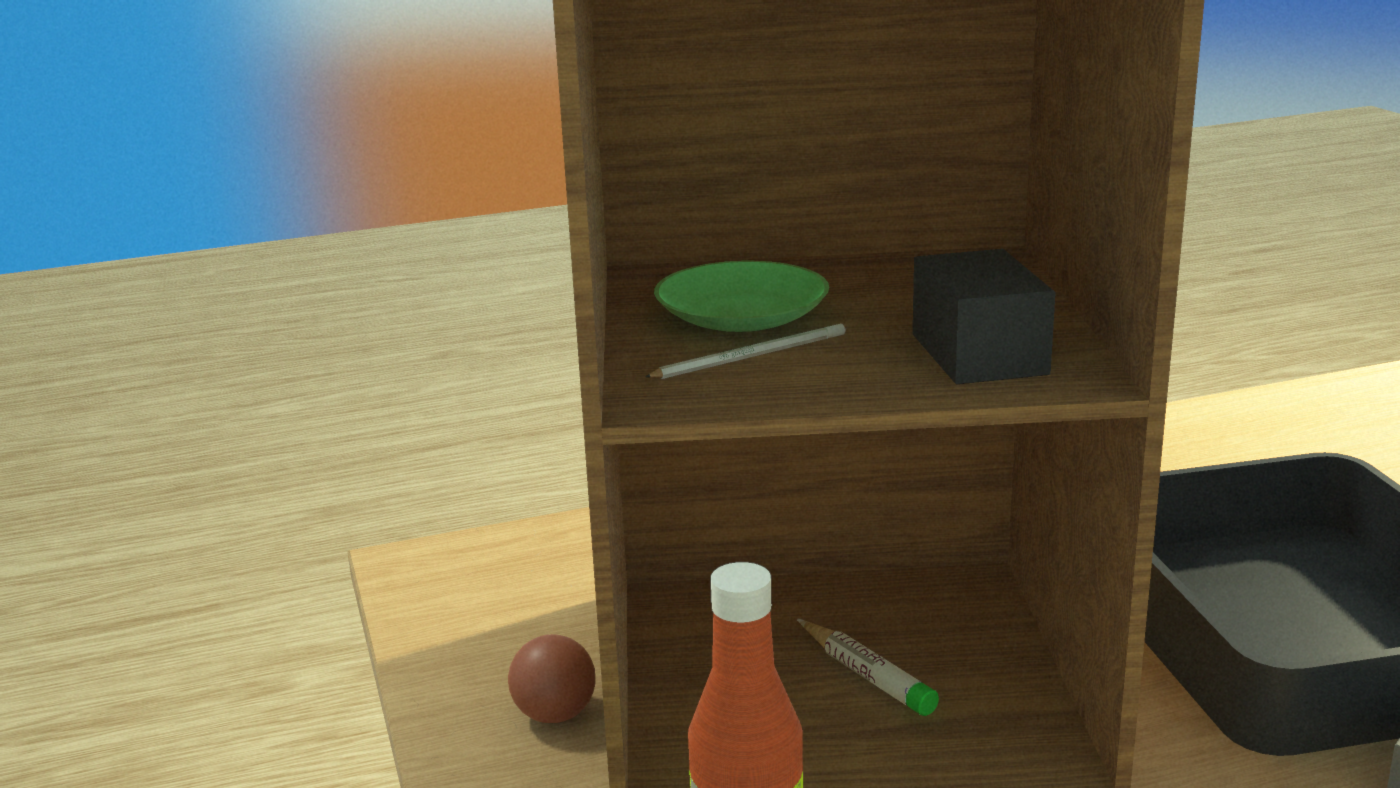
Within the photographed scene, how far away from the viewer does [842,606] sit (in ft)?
3.765

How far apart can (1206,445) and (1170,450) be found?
0.037 meters

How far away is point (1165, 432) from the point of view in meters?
1.435

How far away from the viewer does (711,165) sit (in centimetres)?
106.2

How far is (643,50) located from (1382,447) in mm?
808

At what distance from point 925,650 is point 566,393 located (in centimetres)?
284.2

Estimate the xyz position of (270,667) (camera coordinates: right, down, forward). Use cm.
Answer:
(-78.2, 49.8, 275.0)

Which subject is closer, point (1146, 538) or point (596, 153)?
point (1146, 538)

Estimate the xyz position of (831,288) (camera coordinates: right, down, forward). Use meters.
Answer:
(0.089, -0.072, 1.025)

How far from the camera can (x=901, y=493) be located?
1171 millimetres

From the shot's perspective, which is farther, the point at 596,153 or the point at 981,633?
the point at 981,633

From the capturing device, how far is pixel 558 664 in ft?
3.315

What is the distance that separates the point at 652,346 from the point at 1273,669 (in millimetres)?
442

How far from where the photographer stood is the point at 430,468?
3497 millimetres

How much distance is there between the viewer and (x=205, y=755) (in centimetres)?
251.2

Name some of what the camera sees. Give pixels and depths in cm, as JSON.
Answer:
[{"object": "bottle", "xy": [744, 694], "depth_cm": 76.3}, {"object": "box", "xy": [983, 316], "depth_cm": 85.1}]

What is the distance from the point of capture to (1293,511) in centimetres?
124.3

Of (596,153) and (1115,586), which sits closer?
(1115,586)
